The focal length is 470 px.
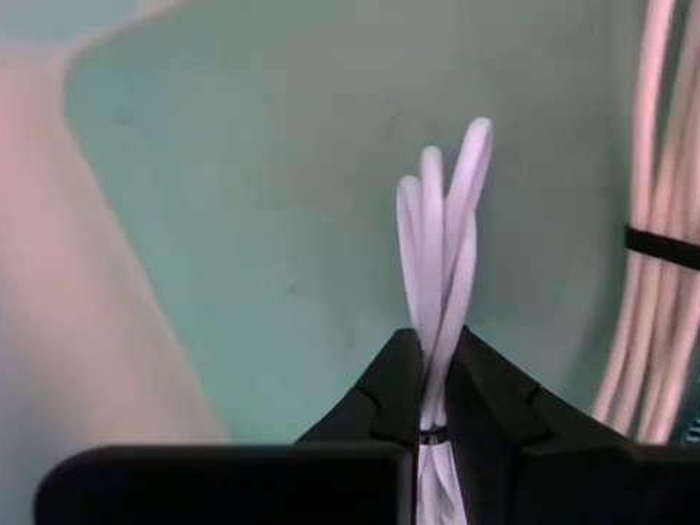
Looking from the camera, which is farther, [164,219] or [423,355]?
[164,219]

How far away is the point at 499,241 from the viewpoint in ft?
0.351

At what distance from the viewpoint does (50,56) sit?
0.395 ft

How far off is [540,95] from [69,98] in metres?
0.114

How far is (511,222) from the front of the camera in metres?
0.105

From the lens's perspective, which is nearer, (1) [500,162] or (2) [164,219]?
(1) [500,162]

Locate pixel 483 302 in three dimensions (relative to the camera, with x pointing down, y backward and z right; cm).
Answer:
(1.0, -11.4, 3.3)

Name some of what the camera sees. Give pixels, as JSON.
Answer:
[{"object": "coiled white cable", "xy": [441, 219]}]

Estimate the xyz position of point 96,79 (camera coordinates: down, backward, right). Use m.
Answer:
(-0.045, -0.120, -0.062)

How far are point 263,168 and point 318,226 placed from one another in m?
0.019

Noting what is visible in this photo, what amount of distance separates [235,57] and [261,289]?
0.189 ft

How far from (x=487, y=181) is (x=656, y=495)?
7.8 cm

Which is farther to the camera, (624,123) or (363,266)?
(363,266)

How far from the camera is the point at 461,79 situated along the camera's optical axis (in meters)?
0.097

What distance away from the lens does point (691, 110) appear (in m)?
0.083

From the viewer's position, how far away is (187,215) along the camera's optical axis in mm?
128

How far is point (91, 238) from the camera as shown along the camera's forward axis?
139 millimetres

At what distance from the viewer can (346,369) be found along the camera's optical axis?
13.1 centimetres
